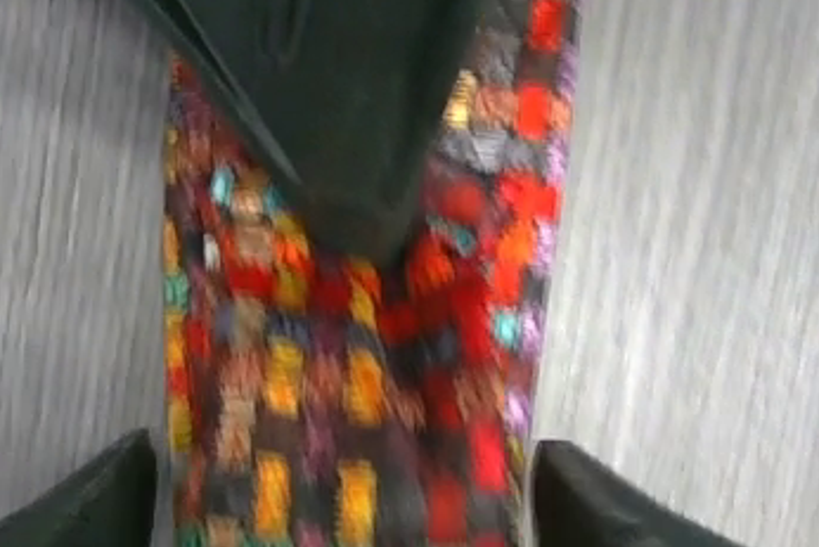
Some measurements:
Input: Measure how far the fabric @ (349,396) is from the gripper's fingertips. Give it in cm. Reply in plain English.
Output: 1.9 cm, roughly.
